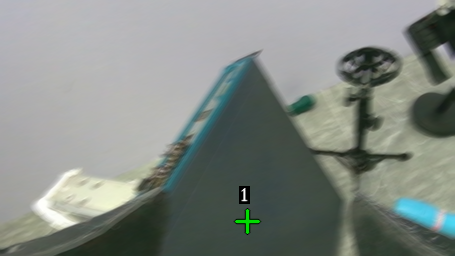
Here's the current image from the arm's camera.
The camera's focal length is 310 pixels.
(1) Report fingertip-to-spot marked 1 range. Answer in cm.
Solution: 16.9 centimeters
